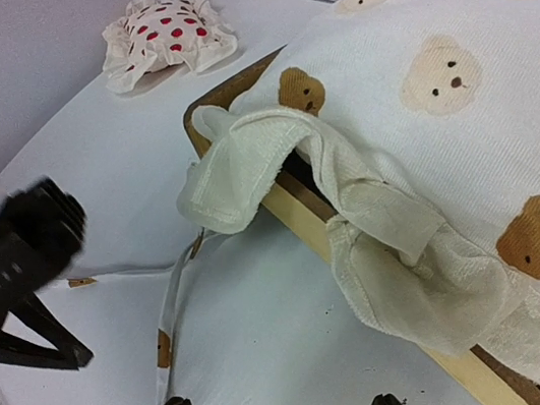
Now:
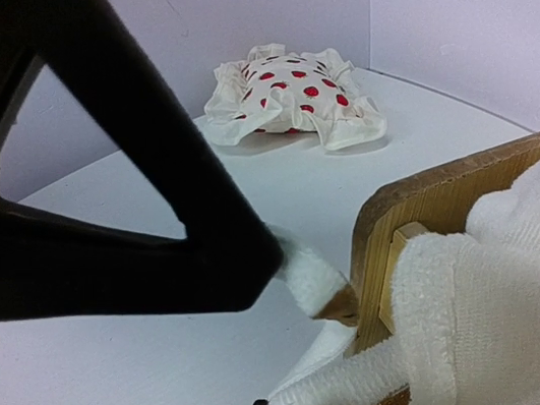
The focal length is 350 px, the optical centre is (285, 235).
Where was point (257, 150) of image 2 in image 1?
[150, 86]
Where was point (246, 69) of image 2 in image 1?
[127, 24]
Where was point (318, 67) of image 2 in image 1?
[182, 7]
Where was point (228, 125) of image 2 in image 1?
[123, 77]
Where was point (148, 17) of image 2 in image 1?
[39, 13]
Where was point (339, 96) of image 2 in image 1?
[198, 29]
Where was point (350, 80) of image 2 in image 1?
[209, 10]
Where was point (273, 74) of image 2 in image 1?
[146, 27]
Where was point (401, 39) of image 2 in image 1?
out of view
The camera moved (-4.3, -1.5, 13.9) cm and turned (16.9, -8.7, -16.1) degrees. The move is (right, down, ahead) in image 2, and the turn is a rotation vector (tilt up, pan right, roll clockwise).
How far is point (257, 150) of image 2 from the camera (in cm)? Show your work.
Same point in image 1: (150, 86)
Lens distortion: too large to triangulate
Depth ~ 35.9 cm
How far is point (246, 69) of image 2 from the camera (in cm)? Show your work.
Same point in image 1: (127, 24)
Lens distortion: too large to triangulate
Depth ~ 44.2 cm
